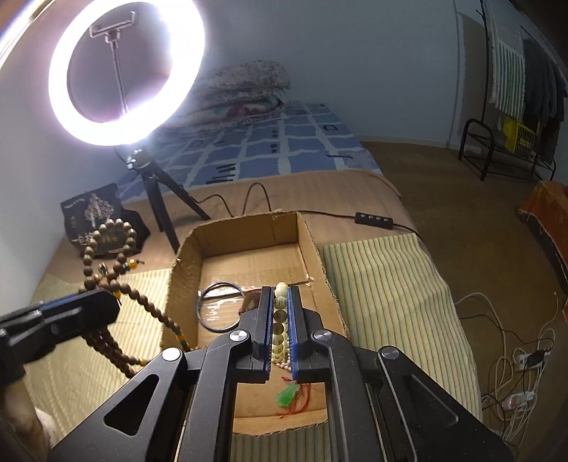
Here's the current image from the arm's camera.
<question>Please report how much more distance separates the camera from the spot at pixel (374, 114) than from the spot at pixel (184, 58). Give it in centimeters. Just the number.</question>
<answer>112.9</answer>
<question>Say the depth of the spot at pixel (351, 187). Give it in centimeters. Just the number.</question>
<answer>44.9</answer>
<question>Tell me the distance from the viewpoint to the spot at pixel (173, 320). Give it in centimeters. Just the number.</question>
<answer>21.3</answer>
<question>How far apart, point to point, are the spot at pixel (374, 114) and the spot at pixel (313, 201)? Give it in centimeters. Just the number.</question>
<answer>136.3</answer>
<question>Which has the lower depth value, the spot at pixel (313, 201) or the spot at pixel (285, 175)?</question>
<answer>spot at pixel (313, 201)</answer>
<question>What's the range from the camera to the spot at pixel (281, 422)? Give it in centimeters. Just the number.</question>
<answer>14.4</answer>
